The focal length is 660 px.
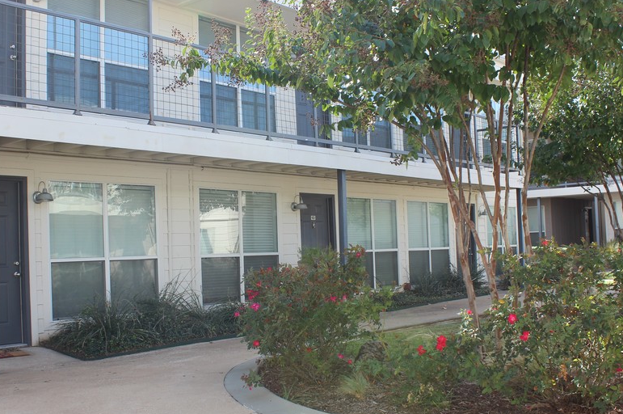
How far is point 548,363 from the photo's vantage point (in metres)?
4.72

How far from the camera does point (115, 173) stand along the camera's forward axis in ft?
31.2

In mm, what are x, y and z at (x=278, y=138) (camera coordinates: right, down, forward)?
(-556, -1141, 10947)

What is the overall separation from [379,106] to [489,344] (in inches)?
87.6

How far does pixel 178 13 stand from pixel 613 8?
282 inches

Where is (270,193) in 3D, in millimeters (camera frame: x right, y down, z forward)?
(-737, -238, 11683)

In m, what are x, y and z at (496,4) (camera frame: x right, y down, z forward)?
(1.49, -1.63, 5.31)

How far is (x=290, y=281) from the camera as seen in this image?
5973mm

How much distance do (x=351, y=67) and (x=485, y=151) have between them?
11261mm

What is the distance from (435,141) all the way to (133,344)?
4.65 meters

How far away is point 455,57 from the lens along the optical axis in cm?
528

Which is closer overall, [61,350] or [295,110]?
[61,350]

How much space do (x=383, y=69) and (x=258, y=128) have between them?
6.04m

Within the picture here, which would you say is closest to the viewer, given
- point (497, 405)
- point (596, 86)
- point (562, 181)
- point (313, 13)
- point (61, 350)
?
point (497, 405)

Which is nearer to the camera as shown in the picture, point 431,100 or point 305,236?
point 431,100

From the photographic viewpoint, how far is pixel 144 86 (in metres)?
9.81

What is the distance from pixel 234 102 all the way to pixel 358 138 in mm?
2922

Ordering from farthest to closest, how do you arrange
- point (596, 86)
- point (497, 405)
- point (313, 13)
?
point (596, 86) > point (313, 13) > point (497, 405)

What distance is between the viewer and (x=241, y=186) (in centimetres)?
1118

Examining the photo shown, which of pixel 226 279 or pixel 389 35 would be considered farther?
pixel 226 279

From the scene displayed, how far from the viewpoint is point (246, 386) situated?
607 centimetres

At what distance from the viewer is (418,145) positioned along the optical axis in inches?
268

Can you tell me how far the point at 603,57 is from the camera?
590 centimetres
